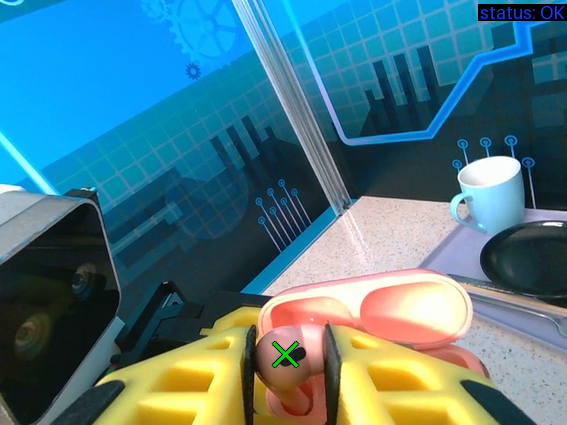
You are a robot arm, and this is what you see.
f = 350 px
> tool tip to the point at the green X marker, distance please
11 mm.
